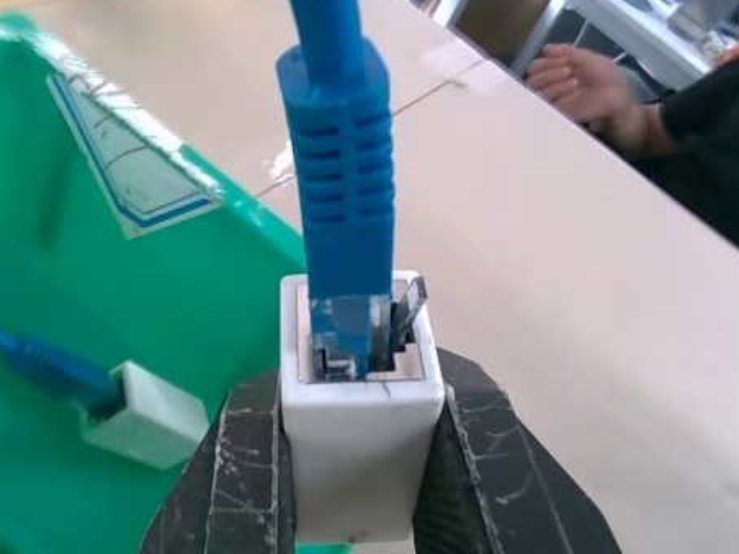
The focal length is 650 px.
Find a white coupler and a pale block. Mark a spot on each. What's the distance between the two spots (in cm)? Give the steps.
White coupler: at (360, 417), depth ≈ 7.4 cm
Pale block: at (143, 417), depth ≈ 17.7 cm
Gap across the image ≈ 4.9 cm
Depth gap = 17.7 − 7.4 = 10.3 cm
Straight-line distance = √(gap across the image² + depth gap²) = √(4.9² + 10.3²) = 11.4 cm
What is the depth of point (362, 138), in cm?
6.6
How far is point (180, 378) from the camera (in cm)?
21.0
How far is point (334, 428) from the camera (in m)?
0.075
